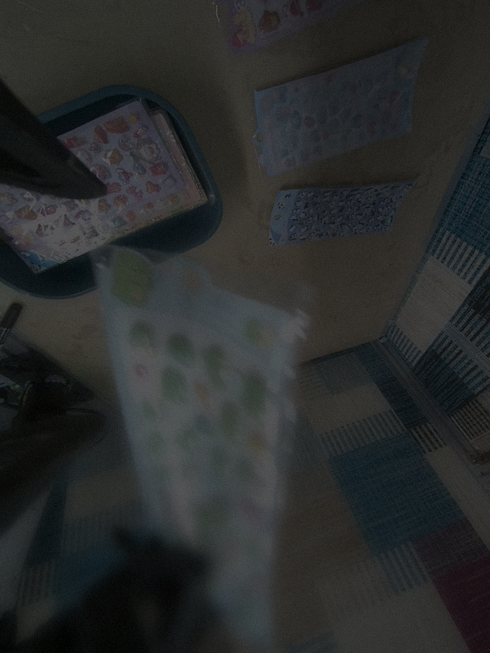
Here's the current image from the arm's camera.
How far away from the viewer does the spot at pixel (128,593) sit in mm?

201 millimeters.

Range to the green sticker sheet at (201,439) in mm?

139 millimeters.

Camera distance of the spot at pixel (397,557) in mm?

579 millimeters.

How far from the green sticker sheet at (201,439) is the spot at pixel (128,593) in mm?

150 millimeters.

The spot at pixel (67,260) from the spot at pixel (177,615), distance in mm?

363 millimeters.

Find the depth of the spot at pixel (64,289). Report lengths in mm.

336 millimeters.

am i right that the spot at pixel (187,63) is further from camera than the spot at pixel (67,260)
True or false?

False.

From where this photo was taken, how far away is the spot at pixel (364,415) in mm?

746 millimeters.

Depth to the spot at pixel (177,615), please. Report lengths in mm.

179 millimeters.

